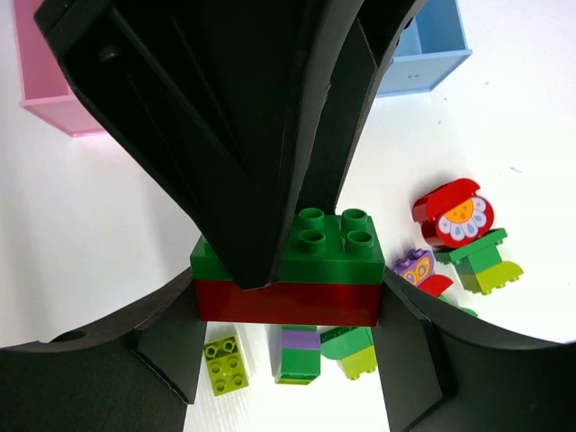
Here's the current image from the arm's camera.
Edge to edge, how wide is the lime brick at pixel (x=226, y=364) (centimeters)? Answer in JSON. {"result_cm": 3.2}
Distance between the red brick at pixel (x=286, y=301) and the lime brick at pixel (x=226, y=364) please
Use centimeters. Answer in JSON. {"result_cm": 22.3}
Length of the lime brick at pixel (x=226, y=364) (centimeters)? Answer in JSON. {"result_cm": 4.8}
